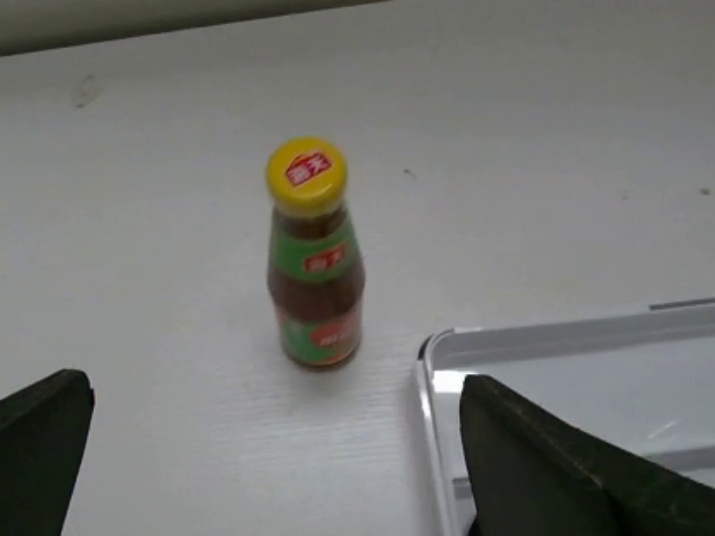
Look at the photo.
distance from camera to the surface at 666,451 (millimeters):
400
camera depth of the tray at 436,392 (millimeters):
412
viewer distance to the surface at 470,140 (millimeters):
510
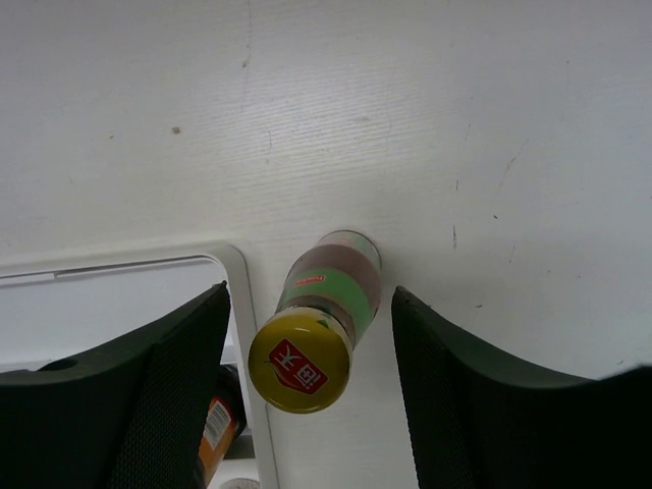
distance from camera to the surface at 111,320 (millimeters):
334
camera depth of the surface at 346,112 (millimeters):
293
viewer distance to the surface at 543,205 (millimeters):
285
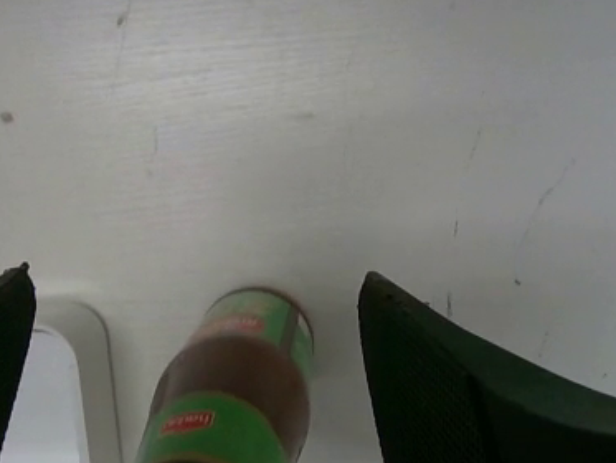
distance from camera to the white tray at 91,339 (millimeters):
291
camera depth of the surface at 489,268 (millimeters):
304
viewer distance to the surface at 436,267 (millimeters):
304
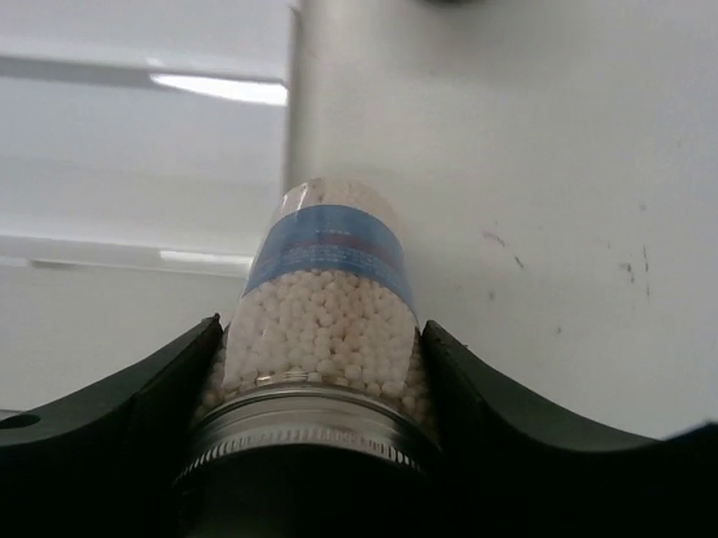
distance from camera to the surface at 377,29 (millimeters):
272
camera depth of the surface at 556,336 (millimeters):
326
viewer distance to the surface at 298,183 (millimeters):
294
